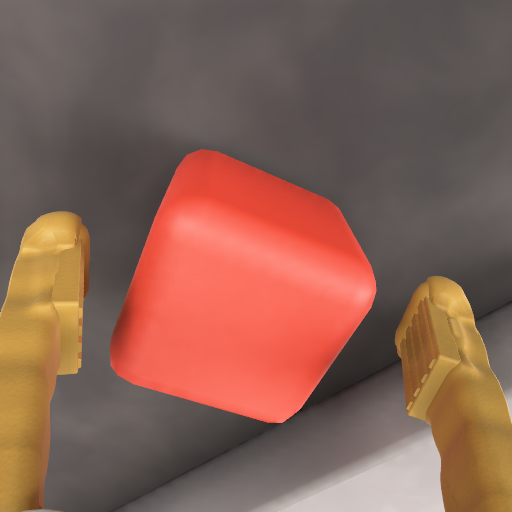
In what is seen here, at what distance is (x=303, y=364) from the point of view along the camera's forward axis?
0.110 meters

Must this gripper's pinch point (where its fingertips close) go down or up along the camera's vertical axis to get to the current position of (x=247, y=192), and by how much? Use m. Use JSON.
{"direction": "up", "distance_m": 0.026}

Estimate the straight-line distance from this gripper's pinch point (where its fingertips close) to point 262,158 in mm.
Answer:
43

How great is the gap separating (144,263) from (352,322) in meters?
0.053

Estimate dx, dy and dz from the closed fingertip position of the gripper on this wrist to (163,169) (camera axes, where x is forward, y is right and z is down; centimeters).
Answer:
(1.0, -3.1, -3.9)

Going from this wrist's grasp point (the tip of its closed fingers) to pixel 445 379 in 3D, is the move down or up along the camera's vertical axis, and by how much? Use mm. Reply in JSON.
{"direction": "down", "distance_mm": 22}

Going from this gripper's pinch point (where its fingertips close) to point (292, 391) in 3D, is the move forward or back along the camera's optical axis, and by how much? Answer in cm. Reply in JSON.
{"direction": "back", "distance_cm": 2.1}

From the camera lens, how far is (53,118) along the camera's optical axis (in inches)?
5.35

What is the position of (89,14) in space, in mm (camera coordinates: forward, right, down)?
(122, -49, -71)

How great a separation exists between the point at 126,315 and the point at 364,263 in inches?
2.43

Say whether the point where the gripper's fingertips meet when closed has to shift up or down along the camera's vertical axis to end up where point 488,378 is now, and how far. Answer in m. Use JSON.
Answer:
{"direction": "down", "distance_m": 0.021}

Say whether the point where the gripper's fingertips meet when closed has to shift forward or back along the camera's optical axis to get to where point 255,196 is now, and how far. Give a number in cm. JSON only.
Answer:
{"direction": "back", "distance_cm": 2.4}

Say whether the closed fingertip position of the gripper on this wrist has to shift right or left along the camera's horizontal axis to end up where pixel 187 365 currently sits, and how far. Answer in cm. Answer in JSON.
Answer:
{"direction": "left", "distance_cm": 1.7}

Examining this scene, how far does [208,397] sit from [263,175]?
68 mm

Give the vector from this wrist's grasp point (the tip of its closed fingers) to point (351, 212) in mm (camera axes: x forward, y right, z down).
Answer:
(20, 36, -25)

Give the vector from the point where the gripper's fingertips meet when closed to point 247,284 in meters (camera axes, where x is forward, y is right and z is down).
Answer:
(-0.038, -0.001, -0.002)

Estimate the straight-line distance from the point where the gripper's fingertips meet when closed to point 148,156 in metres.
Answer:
0.056

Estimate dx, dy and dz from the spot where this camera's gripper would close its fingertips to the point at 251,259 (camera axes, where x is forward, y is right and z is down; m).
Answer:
(-0.040, -0.001, -0.008)

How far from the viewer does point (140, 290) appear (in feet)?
0.333

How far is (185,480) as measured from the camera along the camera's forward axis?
0.701 feet
